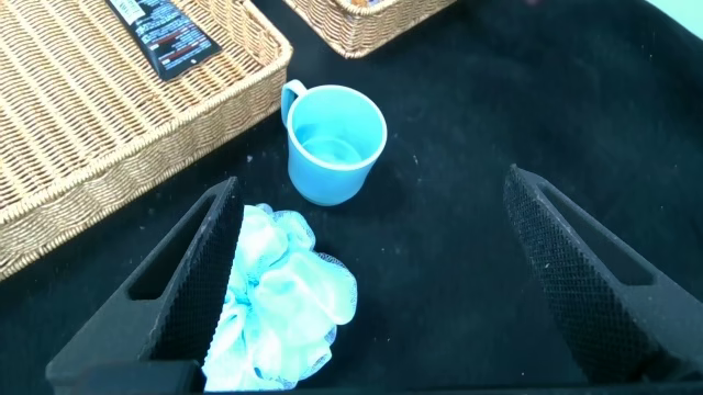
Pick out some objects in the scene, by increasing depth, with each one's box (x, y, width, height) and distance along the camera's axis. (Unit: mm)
- wicker basket: [0, 0, 292, 280]; 330 mm
- light blue mug: [281, 80, 106, 126]; 341 mm
- black package: [105, 0, 116, 81]; 364 mm
- wicker basket: [284, 0, 172, 58]; 400 mm

